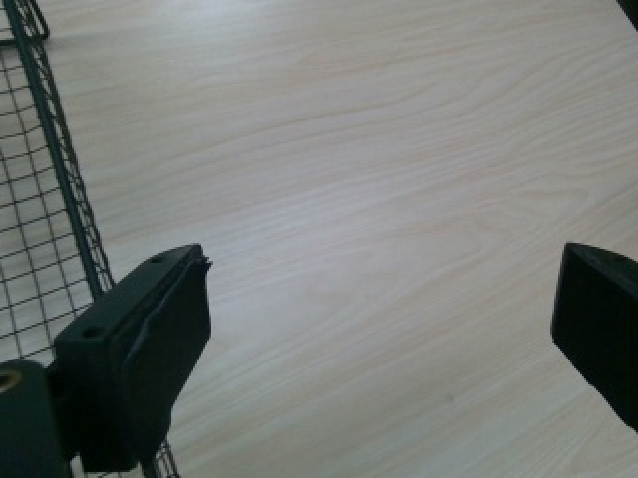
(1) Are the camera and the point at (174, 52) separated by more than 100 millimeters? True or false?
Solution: true
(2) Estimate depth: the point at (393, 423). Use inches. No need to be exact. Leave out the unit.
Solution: 10
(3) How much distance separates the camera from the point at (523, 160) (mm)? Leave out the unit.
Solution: 354
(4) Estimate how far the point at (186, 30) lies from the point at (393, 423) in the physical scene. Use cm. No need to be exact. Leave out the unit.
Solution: 31
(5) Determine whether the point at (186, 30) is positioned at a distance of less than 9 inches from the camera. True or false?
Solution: false
